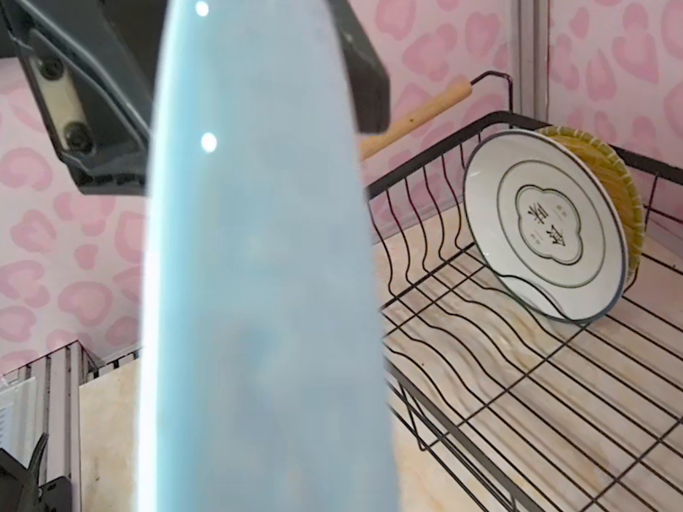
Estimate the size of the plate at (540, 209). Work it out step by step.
True size ≈ 19.4 cm
Edges: (480, 146), (611, 307)
Size in pixels = √((611 - 480)² + (307 - 146)²) = 208 px
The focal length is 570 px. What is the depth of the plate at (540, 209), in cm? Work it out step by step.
Depth = focal length × true size / size in pixels = 570 × 19.4 / 208 = 53.2 cm
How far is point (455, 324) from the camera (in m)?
0.64
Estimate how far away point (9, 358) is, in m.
0.80
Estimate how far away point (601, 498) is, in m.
0.47
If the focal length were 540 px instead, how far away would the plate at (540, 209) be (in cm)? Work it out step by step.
Depth = focal length × true size / size in pixels = 540 × 19.4 / 208 = 50.4 cm
